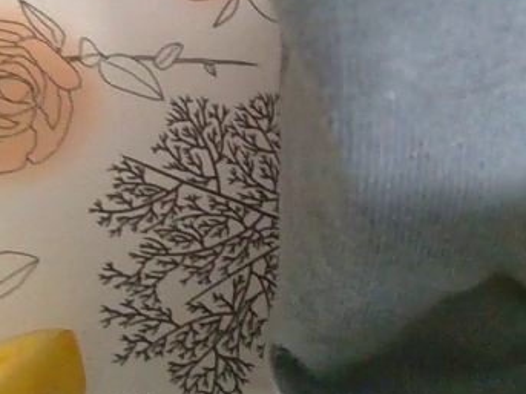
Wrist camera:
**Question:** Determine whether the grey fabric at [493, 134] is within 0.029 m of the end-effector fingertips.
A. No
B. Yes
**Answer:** A

